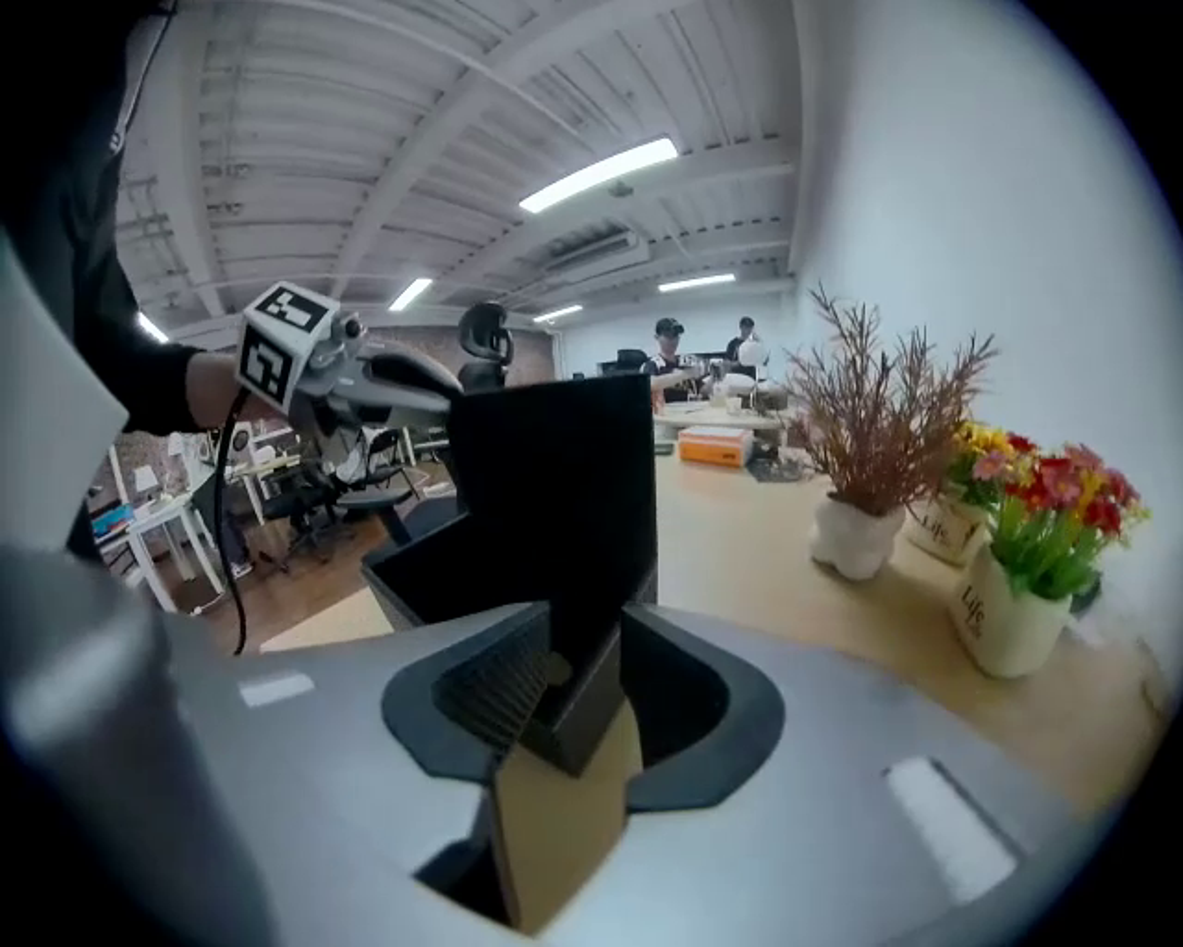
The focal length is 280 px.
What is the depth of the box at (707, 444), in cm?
65.5
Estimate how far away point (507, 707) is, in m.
0.069
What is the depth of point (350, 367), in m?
0.179
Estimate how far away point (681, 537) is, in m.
0.369
